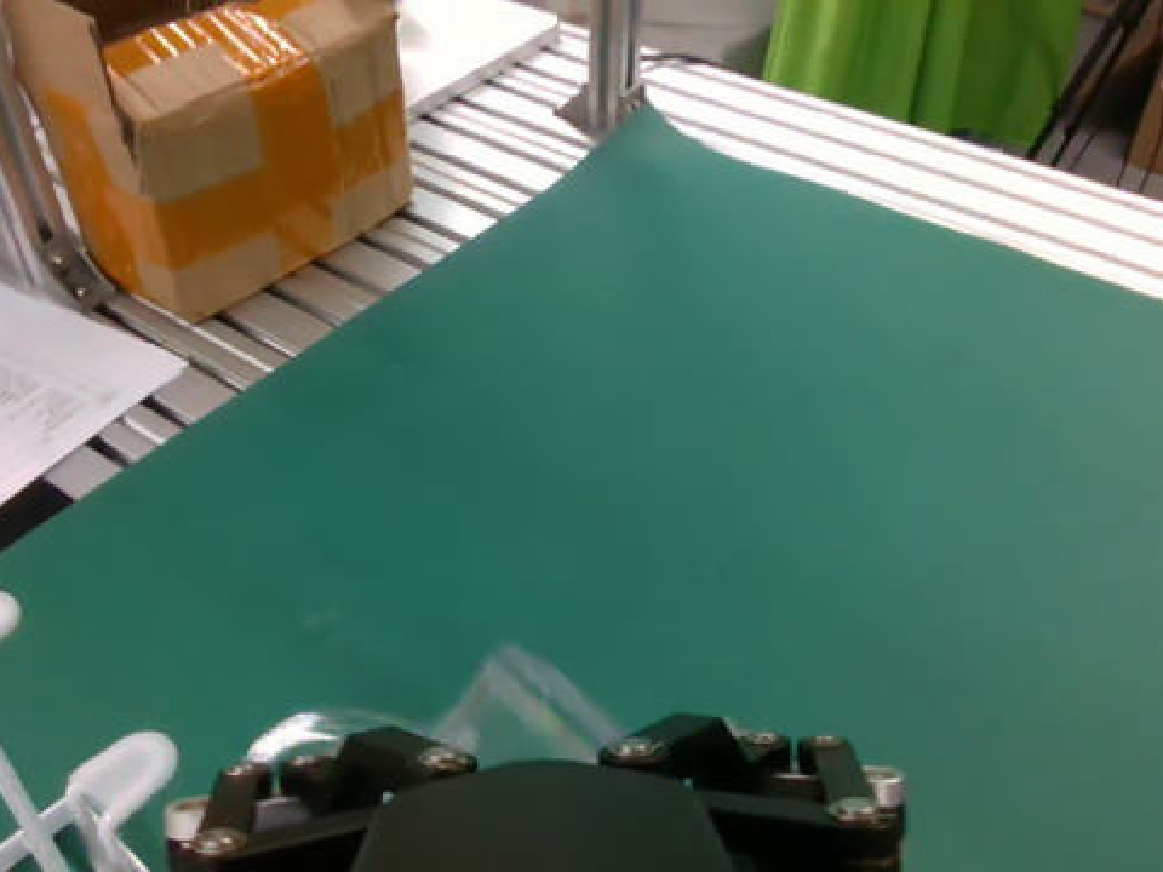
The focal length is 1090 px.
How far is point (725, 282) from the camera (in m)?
0.716
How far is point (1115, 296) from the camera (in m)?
0.701
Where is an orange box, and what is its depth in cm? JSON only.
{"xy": [224, 110], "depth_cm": 62.4}
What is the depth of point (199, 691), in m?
0.491
